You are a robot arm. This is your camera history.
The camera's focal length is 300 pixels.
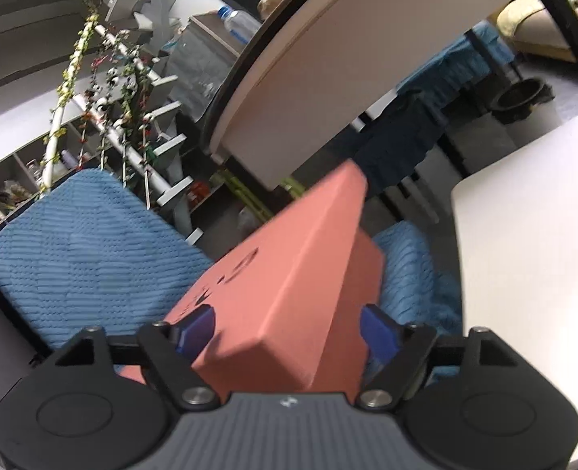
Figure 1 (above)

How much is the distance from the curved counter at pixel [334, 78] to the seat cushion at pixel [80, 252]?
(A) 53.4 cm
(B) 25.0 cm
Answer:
(A)
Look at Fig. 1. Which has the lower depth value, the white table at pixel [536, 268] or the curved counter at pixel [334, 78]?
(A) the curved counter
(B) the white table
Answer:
(B)
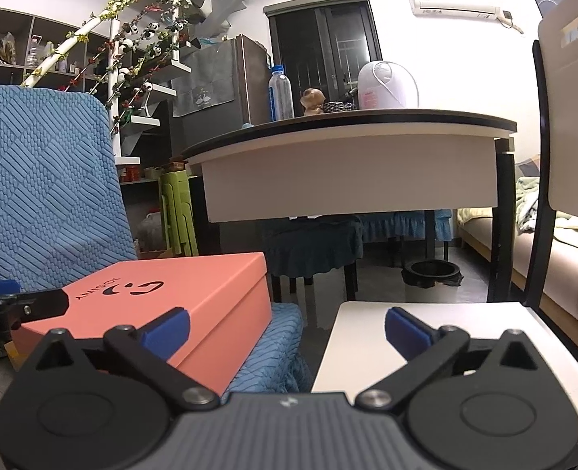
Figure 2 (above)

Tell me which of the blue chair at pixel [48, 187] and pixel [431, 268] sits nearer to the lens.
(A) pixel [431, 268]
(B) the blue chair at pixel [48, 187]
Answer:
(B)
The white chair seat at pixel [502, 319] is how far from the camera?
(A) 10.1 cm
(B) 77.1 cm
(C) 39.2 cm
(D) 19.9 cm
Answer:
(C)
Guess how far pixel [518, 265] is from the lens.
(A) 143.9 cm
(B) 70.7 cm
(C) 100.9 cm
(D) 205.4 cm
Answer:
(C)
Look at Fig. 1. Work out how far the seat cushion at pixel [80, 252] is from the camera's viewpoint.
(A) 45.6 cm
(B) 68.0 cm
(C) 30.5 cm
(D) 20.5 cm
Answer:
(A)
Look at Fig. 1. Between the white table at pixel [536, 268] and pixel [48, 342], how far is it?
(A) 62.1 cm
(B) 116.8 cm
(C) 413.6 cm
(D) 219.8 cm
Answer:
(A)
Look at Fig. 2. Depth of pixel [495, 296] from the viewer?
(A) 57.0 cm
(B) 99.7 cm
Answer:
(A)
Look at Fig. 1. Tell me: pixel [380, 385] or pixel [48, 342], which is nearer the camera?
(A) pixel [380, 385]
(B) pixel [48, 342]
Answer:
(A)
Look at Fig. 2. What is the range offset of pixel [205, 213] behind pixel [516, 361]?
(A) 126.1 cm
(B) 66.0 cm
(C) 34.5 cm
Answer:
(B)
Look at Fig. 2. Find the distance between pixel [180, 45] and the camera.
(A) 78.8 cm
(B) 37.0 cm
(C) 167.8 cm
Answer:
(C)
